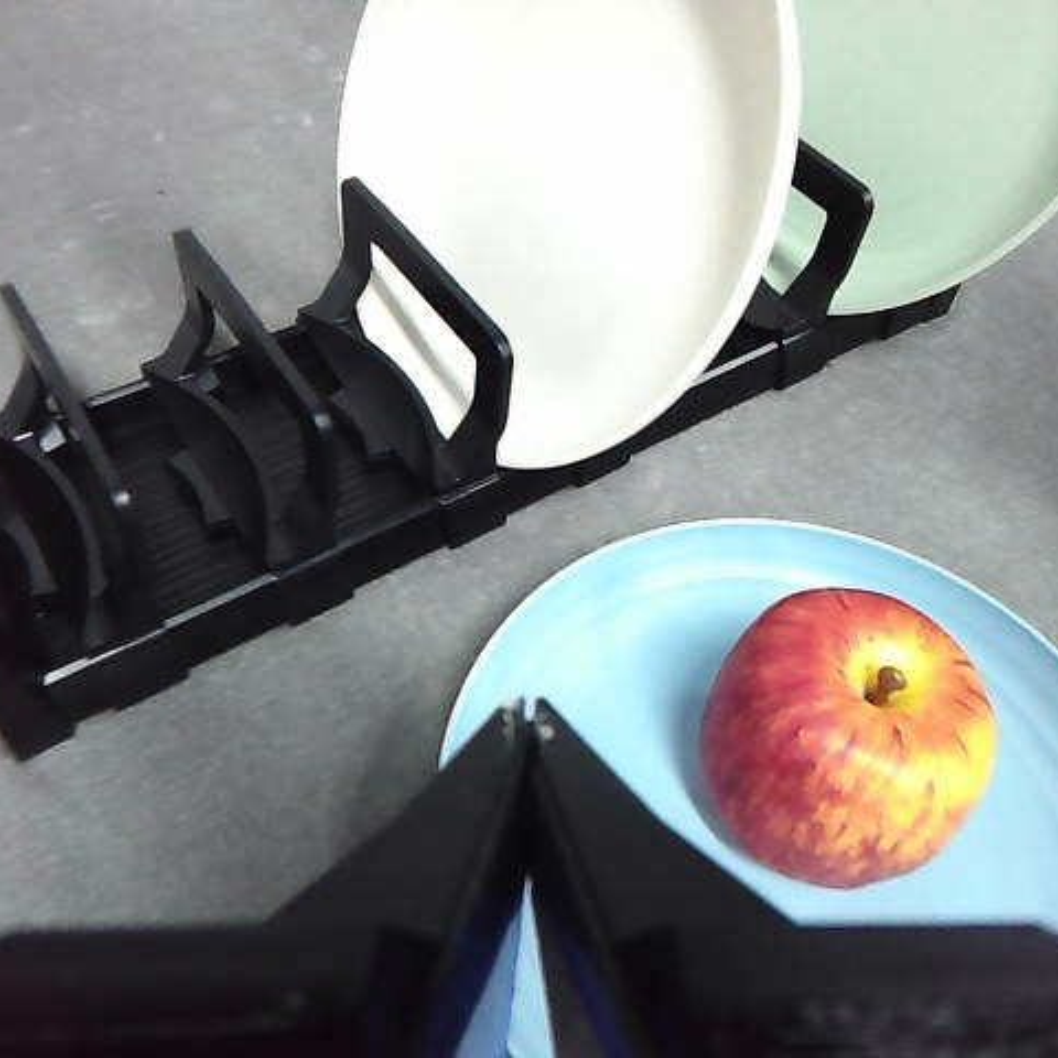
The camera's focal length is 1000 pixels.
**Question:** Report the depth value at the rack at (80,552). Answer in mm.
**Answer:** I'd estimate 315 mm.

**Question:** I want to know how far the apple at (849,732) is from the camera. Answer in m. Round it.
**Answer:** Looks like 0.25 m.

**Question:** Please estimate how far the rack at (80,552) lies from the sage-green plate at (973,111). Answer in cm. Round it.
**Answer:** Around 36 cm, point to point.

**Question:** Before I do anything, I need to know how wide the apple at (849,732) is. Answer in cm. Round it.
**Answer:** I'd say 8 cm.

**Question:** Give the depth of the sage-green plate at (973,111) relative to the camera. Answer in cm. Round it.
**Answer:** Roughly 38 cm.

